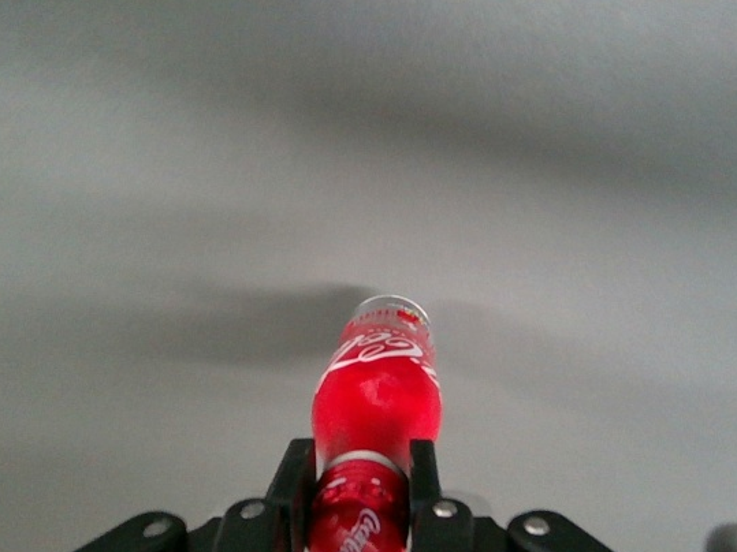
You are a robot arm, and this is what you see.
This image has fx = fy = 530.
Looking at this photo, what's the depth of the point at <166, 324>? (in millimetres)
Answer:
around 385 millimetres
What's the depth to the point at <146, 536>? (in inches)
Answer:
around 4.0 inches
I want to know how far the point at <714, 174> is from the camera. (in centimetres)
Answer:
around 36.7 centimetres
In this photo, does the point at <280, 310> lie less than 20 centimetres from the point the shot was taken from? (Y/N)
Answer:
N
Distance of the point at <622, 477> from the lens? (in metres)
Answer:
around 0.410 metres
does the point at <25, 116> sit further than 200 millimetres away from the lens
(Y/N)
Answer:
Y
